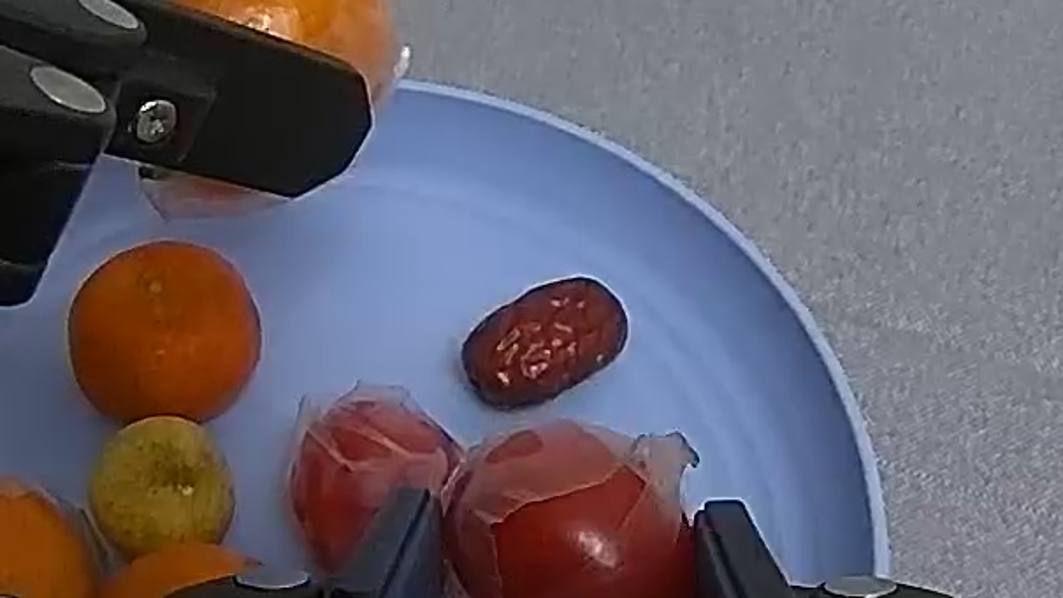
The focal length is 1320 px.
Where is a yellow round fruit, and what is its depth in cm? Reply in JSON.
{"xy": [157, 488], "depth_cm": 21.6}
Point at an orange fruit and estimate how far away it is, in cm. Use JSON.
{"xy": [166, 320], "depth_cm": 23.4}
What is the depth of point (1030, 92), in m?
0.334
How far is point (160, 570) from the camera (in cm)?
19.5
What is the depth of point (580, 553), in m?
0.131
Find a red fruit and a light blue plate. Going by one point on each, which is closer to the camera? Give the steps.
Red fruit: pixel (371, 440), depth ≈ 22.1 cm
Light blue plate: pixel (470, 203), depth ≈ 27.9 cm
Compare the depths: 22.1 < 27.9
Closer: red fruit
